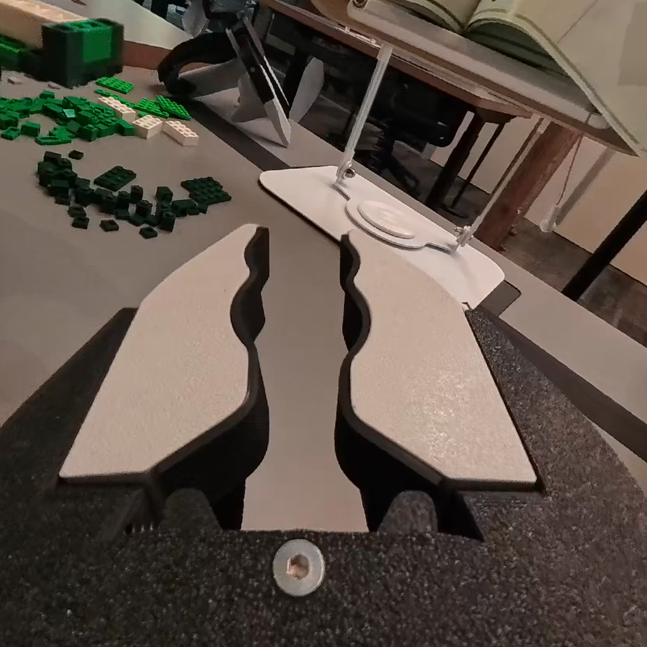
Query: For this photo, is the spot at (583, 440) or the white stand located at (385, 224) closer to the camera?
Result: the spot at (583, 440)
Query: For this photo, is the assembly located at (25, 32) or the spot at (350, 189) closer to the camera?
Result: the assembly located at (25, 32)
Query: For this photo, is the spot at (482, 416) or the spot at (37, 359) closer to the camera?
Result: the spot at (482, 416)
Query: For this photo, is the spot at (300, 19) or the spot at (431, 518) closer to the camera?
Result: the spot at (431, 518)
